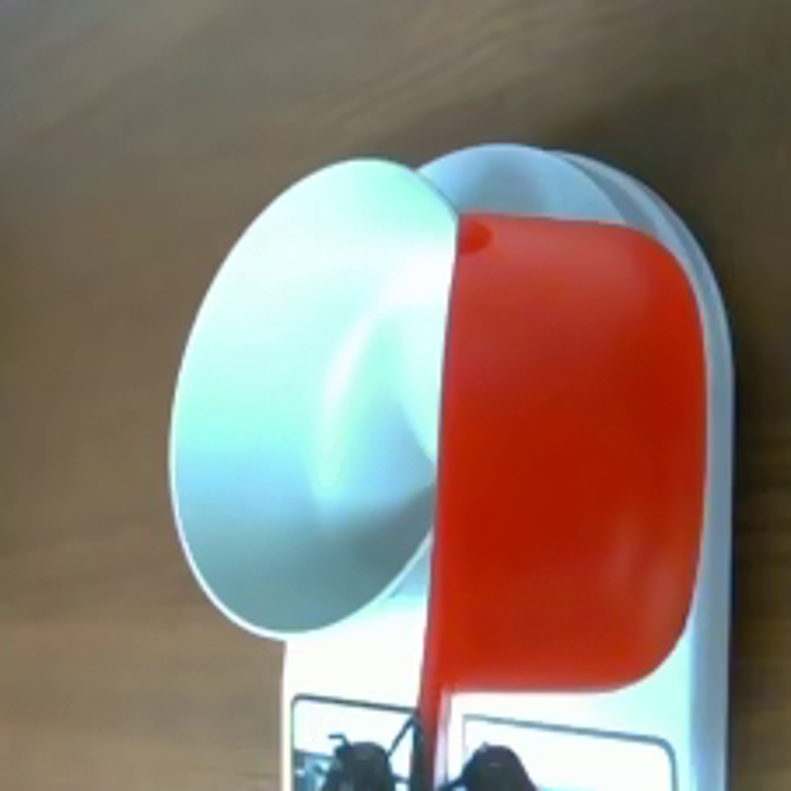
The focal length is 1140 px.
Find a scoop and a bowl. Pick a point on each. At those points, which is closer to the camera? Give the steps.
Scoop: pixel (561, 460), depth: about 9.9 cm
Bowl: pixel (320, 390), depth: about 34.1 cm
Comparison: 9.9 < 34.1
Closer to the camera: scoop
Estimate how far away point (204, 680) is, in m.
0.432
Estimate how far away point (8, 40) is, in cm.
70.9
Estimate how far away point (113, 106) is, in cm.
58.7
